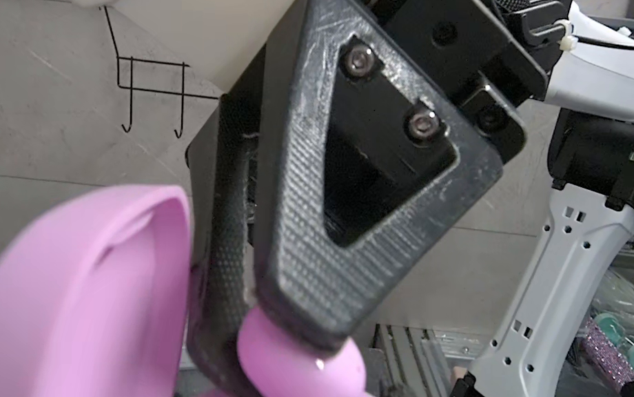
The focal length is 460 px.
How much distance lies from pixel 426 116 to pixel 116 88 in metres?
0.661

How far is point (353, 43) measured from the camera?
10.6 cm

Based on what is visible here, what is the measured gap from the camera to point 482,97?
0.377ft

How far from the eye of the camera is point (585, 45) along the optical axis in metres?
0.312

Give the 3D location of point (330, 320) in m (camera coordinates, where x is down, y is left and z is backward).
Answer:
(0.016, -0.002, -0.068)

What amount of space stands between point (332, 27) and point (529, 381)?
407 mm

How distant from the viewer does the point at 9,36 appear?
0.636m

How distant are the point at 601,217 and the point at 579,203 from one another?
19mm

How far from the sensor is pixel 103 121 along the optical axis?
0.682m

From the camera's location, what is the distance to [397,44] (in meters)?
0.116

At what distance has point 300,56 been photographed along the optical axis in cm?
9.4

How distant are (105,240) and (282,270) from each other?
2.4cm

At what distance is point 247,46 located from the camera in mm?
137

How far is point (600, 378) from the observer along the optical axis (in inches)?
29.59

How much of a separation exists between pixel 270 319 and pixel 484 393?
1.413ft

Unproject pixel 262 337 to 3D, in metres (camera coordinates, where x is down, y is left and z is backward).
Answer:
(0.018, 0.008, -0.067)

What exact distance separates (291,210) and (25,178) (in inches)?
30.64

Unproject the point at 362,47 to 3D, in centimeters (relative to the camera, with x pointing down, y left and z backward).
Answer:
(-3.3, -1.0, -10.5)
